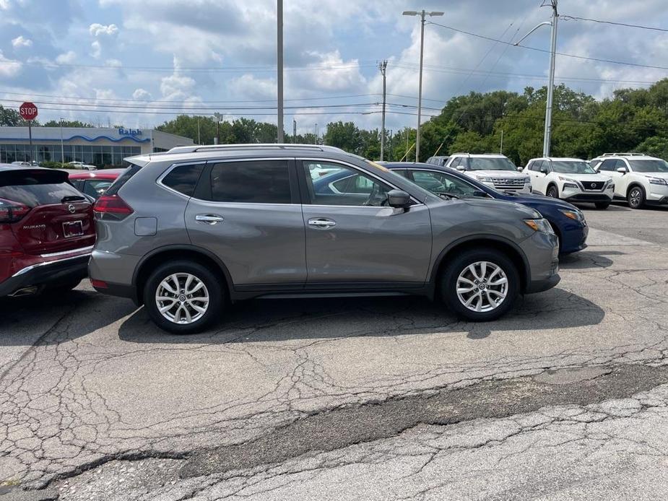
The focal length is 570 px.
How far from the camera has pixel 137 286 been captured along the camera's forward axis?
5.56 m

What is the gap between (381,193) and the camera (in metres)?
5.66

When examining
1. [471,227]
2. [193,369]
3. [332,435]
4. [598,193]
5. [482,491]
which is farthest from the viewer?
[598,193]

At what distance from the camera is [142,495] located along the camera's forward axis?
119 inches

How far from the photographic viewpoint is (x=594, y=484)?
3000 mm

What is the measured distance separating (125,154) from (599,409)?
75487mm

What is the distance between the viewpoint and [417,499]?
2904 mm

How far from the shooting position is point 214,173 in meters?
5.59

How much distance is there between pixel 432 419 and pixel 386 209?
237 cm

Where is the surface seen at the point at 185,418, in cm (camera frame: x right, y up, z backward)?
(-100, -113, -385)

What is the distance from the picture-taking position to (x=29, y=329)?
235 inches

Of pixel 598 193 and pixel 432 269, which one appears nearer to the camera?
pixel 432 269

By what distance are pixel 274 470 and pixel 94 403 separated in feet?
5.38

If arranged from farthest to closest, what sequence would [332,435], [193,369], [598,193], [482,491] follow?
[598,193], [193,369], [332,435], [482,491]

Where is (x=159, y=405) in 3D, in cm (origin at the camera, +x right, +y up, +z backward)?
(-124, -110, -404)

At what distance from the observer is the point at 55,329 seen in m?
5.94

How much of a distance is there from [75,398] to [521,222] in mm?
4262

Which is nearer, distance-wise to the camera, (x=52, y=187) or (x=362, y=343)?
(x=362, y=343)

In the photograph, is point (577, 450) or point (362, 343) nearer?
point (577, 450)

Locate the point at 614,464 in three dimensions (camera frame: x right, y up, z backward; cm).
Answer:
(157, -120, -319)

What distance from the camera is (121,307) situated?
266 inches

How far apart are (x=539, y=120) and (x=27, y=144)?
67020 millimetres

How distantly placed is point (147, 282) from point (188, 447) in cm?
236
